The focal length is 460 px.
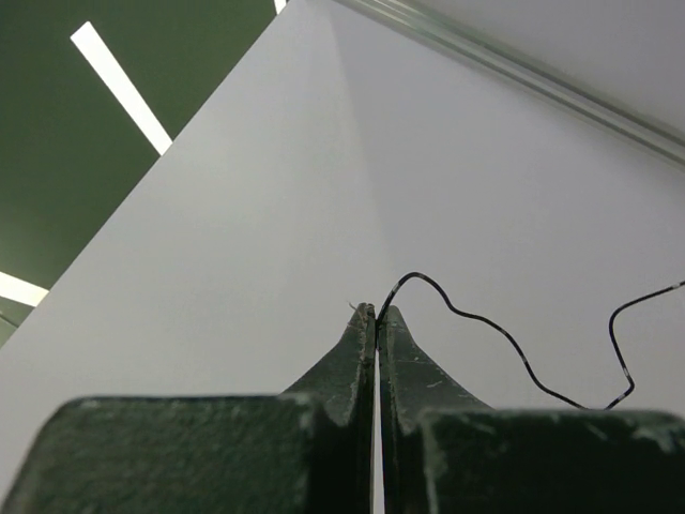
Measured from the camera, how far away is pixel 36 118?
1873mm

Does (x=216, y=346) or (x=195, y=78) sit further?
(x=195, y=78)

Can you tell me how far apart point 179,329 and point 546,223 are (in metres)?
0.468

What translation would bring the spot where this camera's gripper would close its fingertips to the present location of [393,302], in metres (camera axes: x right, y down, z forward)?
(0.049, 0.035, 0.399)

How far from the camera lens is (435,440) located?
0.035 m

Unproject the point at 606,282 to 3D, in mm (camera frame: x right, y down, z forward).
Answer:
(329, 31, 550)

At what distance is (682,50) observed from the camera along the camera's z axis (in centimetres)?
49.0

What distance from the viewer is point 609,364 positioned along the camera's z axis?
521mm

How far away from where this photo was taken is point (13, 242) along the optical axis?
6.561 feet

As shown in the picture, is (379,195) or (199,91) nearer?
(379,195)

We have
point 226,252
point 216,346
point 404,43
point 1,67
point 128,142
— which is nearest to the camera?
point 216,346

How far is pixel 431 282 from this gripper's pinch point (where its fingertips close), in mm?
419

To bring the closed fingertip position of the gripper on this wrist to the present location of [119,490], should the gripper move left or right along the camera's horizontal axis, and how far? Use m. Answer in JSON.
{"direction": "left", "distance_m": 0.027}

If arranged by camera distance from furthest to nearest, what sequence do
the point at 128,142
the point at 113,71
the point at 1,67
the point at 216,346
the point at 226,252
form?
the point at 128,142 > the point at 113,71 > the point at 1,67 > the point at 226,252 > the point at 216,346

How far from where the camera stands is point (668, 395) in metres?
0.509

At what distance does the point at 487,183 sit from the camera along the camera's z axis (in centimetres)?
59.7

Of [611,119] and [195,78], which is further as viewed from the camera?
[195,78]

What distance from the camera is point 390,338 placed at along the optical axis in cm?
10.9

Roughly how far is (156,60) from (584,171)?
1.958 meters

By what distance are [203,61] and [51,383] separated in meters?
1.954

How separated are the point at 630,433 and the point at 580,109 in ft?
2.257

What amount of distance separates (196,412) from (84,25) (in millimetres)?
2204

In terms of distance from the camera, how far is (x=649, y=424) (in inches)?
1.22

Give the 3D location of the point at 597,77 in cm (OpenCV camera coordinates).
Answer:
(33.8, -23.8, 58.3)

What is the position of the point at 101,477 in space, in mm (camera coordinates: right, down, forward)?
(-16, 15, 32)

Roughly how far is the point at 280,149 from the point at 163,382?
319 mm

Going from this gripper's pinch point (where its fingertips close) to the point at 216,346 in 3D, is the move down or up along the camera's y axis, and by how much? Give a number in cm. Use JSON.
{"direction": "down", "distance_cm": 8.2}
